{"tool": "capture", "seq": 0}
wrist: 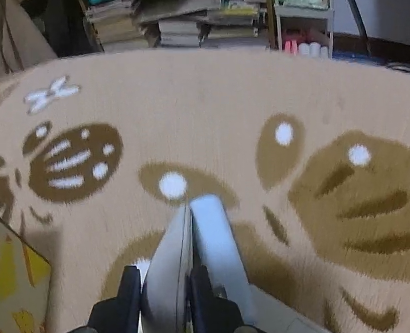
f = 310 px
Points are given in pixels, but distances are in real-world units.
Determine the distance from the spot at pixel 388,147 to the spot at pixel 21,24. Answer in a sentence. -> Between the spot at pixel 388,147 and the spot at pixel 21,24, the distance is 120.7 centimetres.
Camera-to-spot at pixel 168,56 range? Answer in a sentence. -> Relative to the camera, the spot at pixel 168,56 sits at a depth of 44.3 centimetres.
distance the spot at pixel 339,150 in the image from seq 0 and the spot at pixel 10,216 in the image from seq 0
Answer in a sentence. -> The distance of the spot at pixel 339,150 in the image from seq 0 from the spot at pixel 10,216 in the image from seq 0 is about 33.4 centimetres.
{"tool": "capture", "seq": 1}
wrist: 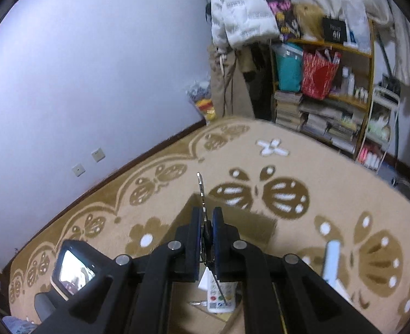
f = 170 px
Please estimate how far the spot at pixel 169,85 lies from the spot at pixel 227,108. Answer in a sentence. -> The spot at pixel 227,108 lies at a distance from the spot at pixel 169,85 of about 48.0 centimetres.
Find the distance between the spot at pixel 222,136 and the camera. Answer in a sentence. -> The distance between the lens and the spot at pixel 222,136 is 59.4 centimetres.
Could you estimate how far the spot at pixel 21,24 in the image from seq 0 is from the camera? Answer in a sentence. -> Seen from the camera, the spot at pixel 21,24 in the image from seq 0 lies at a depth of 93.6 centimetres.
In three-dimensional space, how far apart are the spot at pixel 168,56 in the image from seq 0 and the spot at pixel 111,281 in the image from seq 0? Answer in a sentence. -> The spot at pixel 168,56 in the image from seq 0 and the spot at pixel 111,281 in the image from seq 0 are 33.9 centimetres apart.
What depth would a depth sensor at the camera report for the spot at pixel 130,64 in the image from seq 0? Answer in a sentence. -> Looking through the camera, the spot at pixel 130,64 in the image from seq 0 is about 44.1 centimetres away.
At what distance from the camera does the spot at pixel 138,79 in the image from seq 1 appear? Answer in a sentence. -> The distance from the camera to the spot at pixel 138,79 in the image from seq 1 is 101.6 centimetres.
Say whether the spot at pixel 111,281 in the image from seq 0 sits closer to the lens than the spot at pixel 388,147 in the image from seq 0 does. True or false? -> true
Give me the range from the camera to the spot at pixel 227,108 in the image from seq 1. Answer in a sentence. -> The range from the camera to the spot at pixel 227,108 in the image from seq 1 is 122.9 centimetres.
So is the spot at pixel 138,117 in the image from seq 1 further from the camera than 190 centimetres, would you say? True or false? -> false
